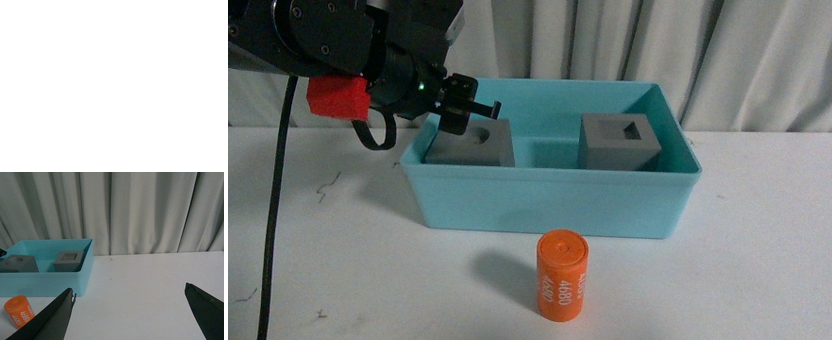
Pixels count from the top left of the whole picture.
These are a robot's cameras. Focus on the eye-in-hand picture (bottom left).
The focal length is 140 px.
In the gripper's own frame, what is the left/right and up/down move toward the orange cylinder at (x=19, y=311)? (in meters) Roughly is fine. Left 0.22 m, then down 0.20 m
